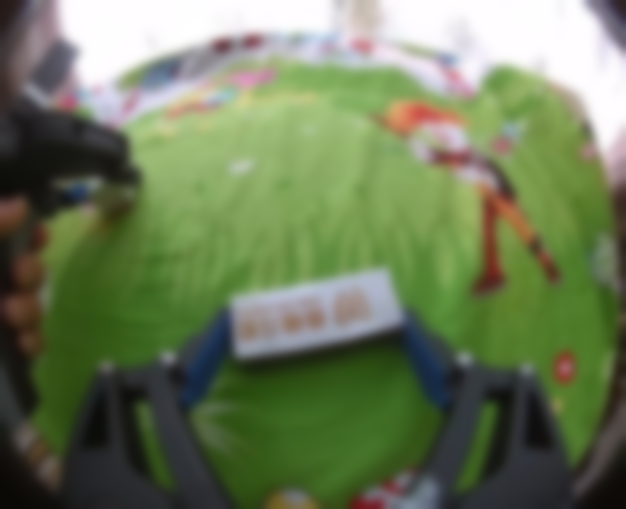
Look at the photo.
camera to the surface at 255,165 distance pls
7.2 in

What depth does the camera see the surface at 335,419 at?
3.6 in

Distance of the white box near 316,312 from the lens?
4.1 in

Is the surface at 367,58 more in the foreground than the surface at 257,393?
No

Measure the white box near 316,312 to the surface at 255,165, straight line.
5.2 in

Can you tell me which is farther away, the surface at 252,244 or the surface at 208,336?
The surface at 252,244

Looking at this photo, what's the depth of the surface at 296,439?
3.4 in

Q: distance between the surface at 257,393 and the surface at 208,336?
1.6 in

